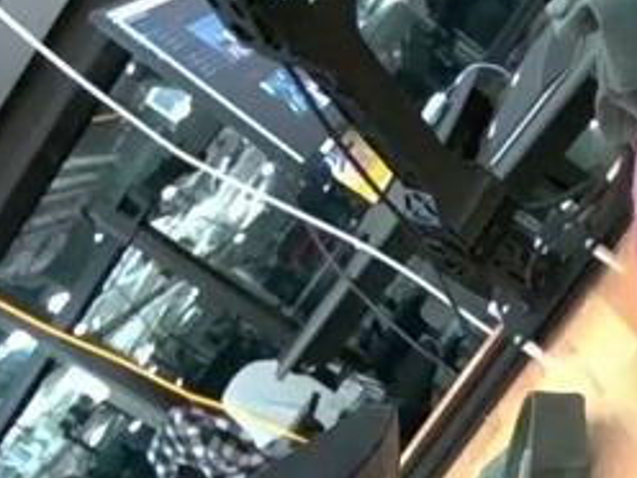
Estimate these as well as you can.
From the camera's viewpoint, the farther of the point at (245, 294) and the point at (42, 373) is the point at (42, 373).
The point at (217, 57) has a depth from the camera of 1.4 m.
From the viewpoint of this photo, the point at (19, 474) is 3.9 m away.
